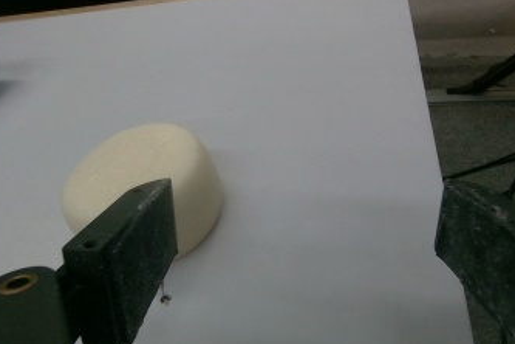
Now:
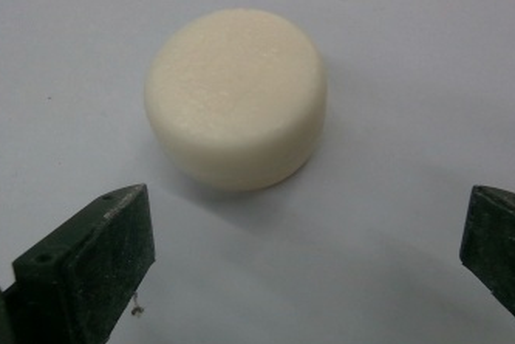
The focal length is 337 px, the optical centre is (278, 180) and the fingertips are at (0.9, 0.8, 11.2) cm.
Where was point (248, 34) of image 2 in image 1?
[141, 138]
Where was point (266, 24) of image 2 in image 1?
[155, 128]
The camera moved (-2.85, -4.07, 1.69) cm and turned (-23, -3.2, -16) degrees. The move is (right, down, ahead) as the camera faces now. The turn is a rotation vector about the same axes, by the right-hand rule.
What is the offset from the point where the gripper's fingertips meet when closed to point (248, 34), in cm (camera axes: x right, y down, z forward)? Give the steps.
Match in image 1: (141, 138)
Lens distortion: small
Without the rotation = (141, 138) rotated by (23, 3.2, 16) degrees = (181, -53)
Shift in y = -53 − 34 = -87 px
Pixels from centre = -53 − 180 = -233 px
Depth = (focal length × move down − pixels from centre × move ahead) / shift = (337 × (-4.07) − (-233) × 1.69) / (-87) = (-1371.59 − (-393.77)) / (-87) = -977.82 / (-87) = 11.2 cm
Right of the camera = (x − centre x) × depth / focal length = (248 − 278) × 11.2 / 337 = -1.0 cm
Down from the camera = (y − centre y) × depth / focal length = (34 − 180) × 11.2 / 337 = -4.9 cm
Offset = (right, down, depth) − fingertips = (-1.0, -4.9, 11.2) − (0.9, 0.8, 11.2) = (-1.9, -5.7, 0.0) cm
Would closing now pinch that exact spot? no
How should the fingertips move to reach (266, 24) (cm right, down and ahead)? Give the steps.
Match in image 1: (155, 128)
Lens distortion: small
Without the rotation = (155, 128) rotated by (23, 3.2, 16) degrees = (199, -62)
Shift in y = -62 − 24 = -86 px
Pixels from centre = -62 − 180 = -242 px
Depth = (focal length × move down − pixels from centre × move ahead) / shift = (337 × (-4.07) − (-242) × 1.69) / (-86) = (-1371.59 − (-408.98)) / (-86) = -962.61 / (-86) = 11.2 cm
Right of the camera = (x − centre x) × depth / focal length = (266 − 278) × 11.2 / 337 = -0.4 cm
Down from the camera = (y − centre y) × depth / focal length = (24 − 180) × 11.2 / 337 = -5.2 cm
Offset = (right, down, depth) − fingertips = (-0.4, -5.2, 11.2) − (0.9, 0.8, 11.2) = (-1.3, -6.0, 0.0) cm
Would closing now pinch that exact spot? no
